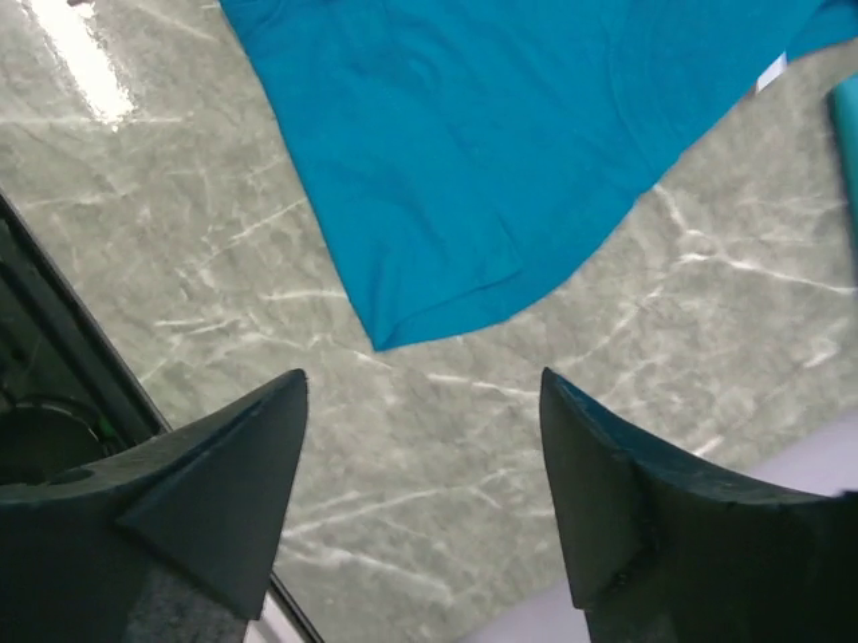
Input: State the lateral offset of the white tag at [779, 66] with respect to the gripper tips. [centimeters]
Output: 20.7 to the right
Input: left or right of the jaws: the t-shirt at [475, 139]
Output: right
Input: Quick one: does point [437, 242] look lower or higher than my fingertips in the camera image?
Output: higher
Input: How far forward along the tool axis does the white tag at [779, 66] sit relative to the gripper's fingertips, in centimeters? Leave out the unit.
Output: 23.6
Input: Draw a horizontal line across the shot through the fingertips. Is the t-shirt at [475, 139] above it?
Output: yes
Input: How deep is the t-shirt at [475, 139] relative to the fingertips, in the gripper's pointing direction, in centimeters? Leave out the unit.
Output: 17.4
